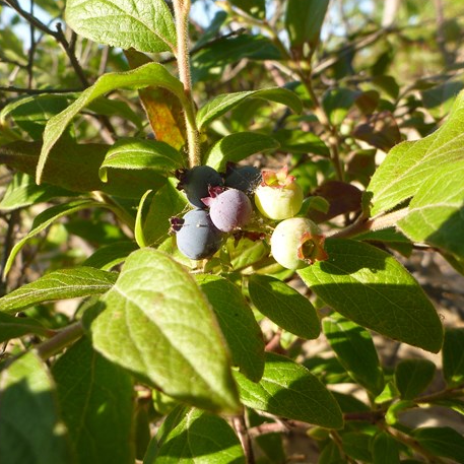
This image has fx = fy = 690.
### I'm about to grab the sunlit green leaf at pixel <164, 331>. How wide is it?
0.5 in.

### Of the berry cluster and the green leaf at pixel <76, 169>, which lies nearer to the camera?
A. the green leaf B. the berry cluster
B. the berry cluster

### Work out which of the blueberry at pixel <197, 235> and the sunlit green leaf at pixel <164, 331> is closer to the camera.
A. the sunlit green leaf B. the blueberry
A. the sunlit green leaf

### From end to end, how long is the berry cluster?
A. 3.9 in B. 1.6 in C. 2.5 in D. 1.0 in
D. 1.0 in

